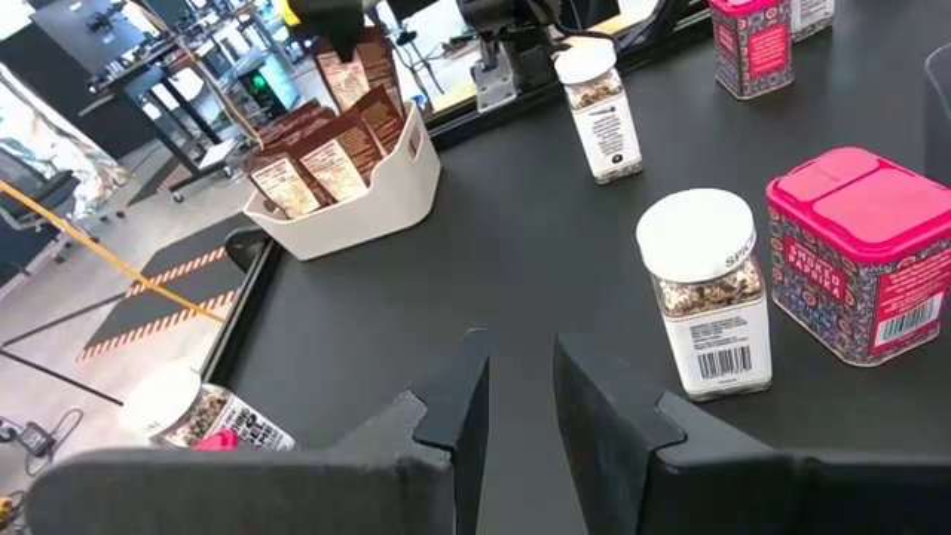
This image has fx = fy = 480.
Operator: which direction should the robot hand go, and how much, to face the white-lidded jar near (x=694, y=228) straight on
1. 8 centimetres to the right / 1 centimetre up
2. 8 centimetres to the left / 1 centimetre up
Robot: 1
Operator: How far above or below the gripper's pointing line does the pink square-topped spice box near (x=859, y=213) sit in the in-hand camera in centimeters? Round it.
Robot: 1 centimetre up
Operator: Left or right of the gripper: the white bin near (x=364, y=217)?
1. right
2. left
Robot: 2
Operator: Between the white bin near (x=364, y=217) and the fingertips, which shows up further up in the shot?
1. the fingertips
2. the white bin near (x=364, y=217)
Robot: 2
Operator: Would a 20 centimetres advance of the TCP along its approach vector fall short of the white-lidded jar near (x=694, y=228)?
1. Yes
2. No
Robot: 2
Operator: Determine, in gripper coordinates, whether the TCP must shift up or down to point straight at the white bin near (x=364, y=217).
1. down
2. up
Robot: 1
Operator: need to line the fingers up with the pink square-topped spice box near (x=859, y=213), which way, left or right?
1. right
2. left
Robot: 1
